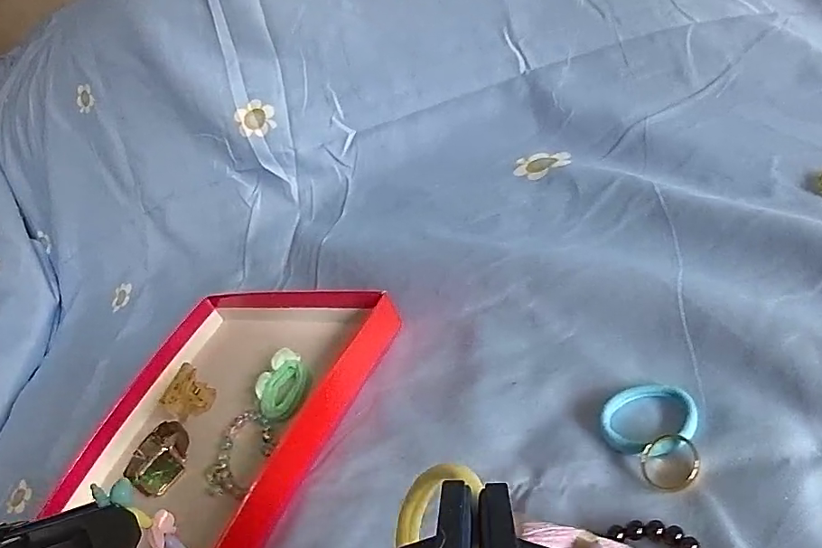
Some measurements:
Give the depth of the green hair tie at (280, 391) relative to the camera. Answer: About 0.348 m from the camera.
